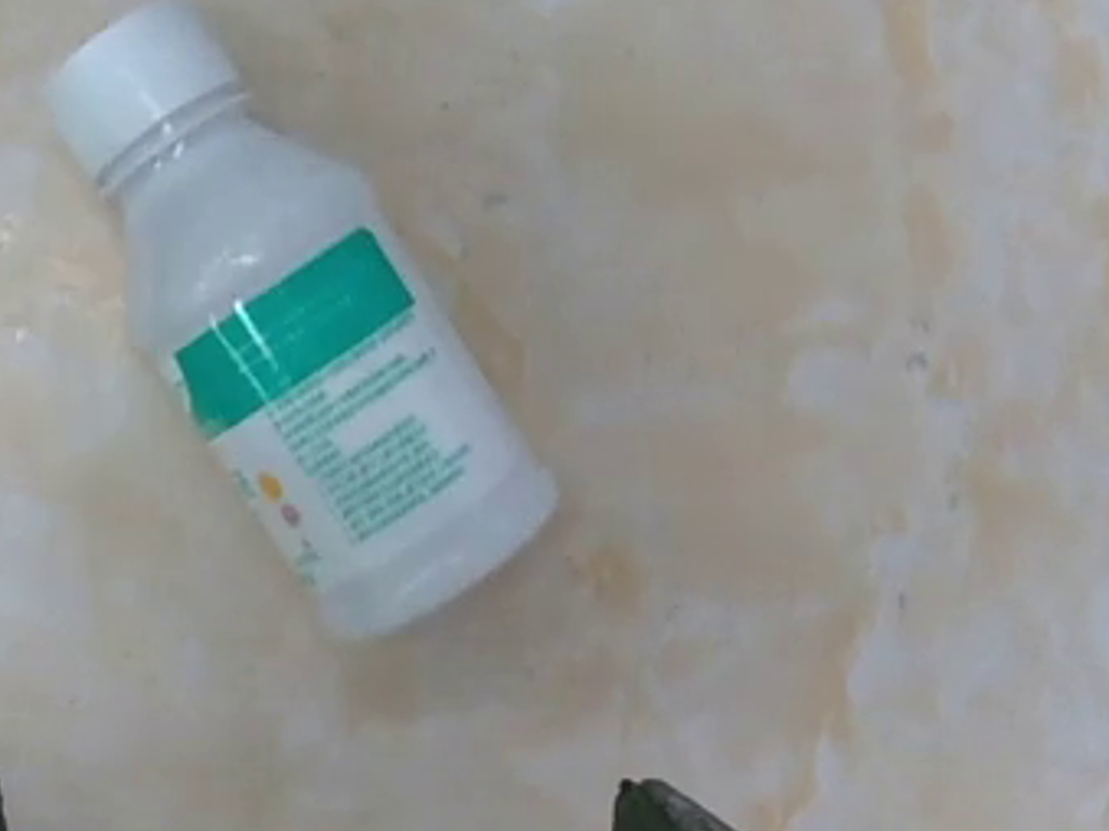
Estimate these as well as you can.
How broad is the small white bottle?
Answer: approximately 40 mm
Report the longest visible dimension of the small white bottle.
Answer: approximately 98 mm
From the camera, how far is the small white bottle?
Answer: approximately 209 mm
